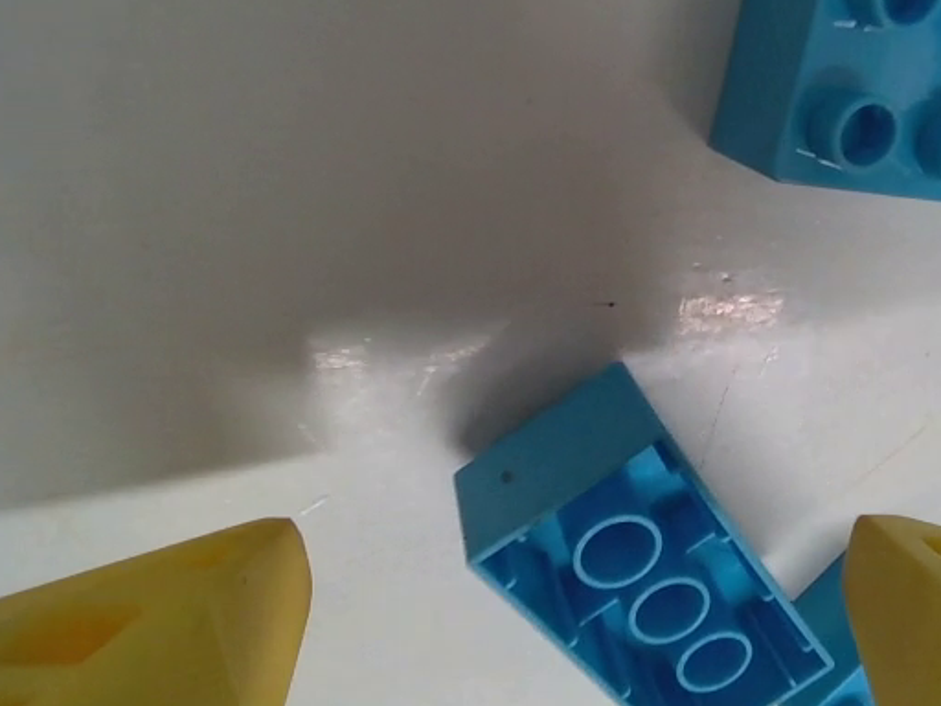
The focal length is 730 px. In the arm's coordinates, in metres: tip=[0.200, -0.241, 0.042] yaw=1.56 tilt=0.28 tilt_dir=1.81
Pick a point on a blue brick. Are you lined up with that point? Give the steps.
Blue brick: at (592, 524)
Going straight down, the gripper lands at: (565, 530)
Gap right in the image ~ 0.003 m
Gap up in the image ~ 0.000 m
Image right, in the arm's axes = (cos(yaw), sin(yaw)) = (cos(1.56), sin(1.56)) = (0.011, 1.000)
Image up, in the arm's axes = (-sin(yaw), cos(yaw)) = (-1.000, 0.011)
Move = gap right * image right + gap up * image up = 0.003 * (0.011, 1.000) + 0.000 * (-1.000, 0.011) = (0.000, 0.003) m
Goal = tip + move = (0.200, -0.241) + (0.000, 0.003) = (0.200, -0.238) m
Distance to move = sqrt(0.000**2 + 0.003**2) = 0.003 m
Lined up (within 0.02 m)? 0.003 < 0.02, so yes
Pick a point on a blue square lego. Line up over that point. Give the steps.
Blue square lego: at (838, 701)
Going straight down, the gripper lands at: (565, 530)
Gap right in the image ~ 0.054 m
Gap up in the image ~ -0.056 m
Image right, in the arm's axes = (cos(yaw), sin(yaw)) = (cos(1.56), sin(1.56)) = (0.011, 1.000)
Image up, in the arm's axes = (-sin(yaw), cos(yaw)) = (-1.000, 0.011)
Move = gap right * image right + gap up * image up = 0.054 * (0.011, 1.000) + (-0.056) * (-1.000, 0.011) = (0.057, 0.053) m
Goal = tip + move = (0.200, -0.241) + (0.057, 0.053) = (0.257, -0.188) m
Distance to move = sqrt(0.057**2 + 0.053**2) = 0.078 m
Lined up before moving (within 0.02 m)? 0.078 >= 0.02, so no
